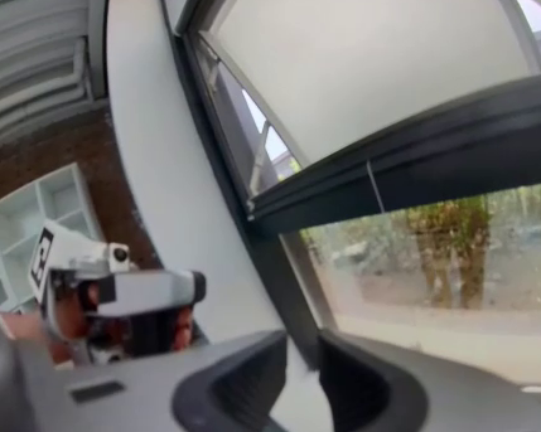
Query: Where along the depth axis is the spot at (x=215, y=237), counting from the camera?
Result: That's 58.1 cm.
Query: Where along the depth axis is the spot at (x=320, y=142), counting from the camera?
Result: That's 67.4 cm.
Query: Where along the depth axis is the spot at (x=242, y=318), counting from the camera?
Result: That's 56.5 cm.
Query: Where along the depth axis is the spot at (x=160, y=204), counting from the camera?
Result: That's 51.3 cm.
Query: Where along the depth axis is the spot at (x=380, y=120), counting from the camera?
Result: That's 48.8 cm.
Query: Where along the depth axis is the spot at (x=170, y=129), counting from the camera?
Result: That's 57.0 cm.
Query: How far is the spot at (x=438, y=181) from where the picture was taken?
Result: About 20.2 cm.
